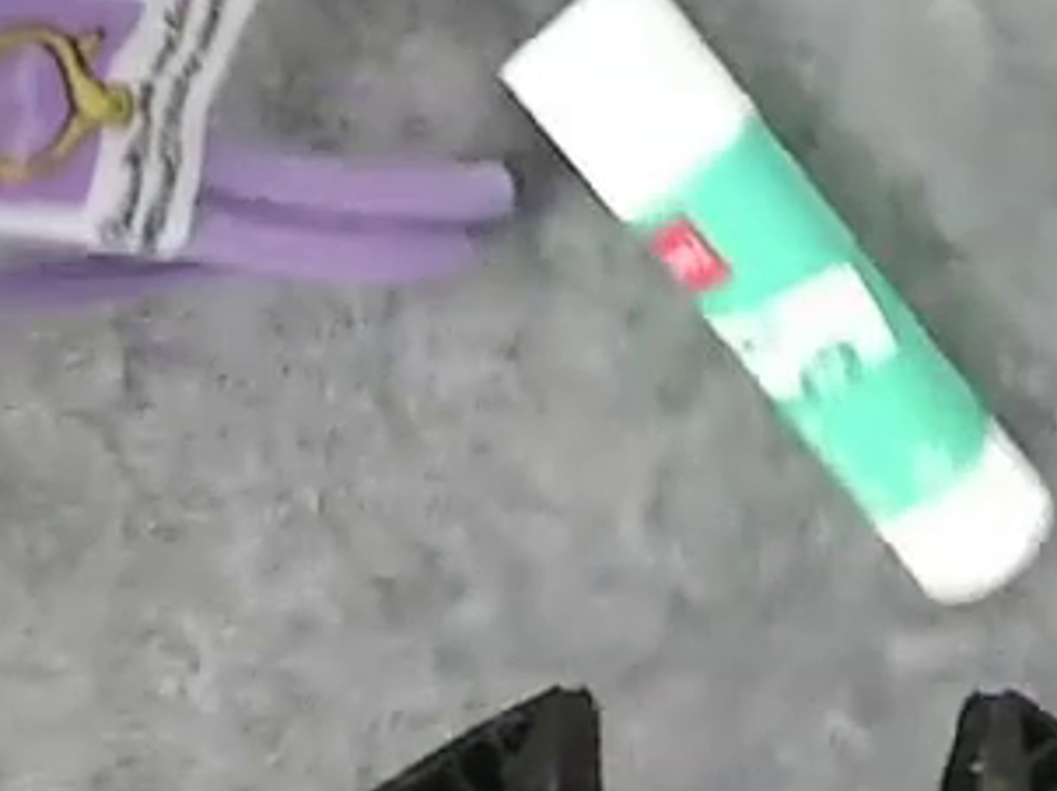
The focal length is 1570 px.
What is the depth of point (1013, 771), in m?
0.119
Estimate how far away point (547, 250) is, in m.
0.199
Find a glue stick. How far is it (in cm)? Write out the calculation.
Position in the image: (621, 82)
Edge pixels: (564, 11), (1023, 567)
Span in the image = √((1023 - 564)² + (567 - 11)²) = 721 px
Actual span ≈ 8.5 cm
Depth = focal length × actual span / span in the image = 1570 × 8.5 / 721 = 18.5 cm
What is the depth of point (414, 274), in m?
0.193
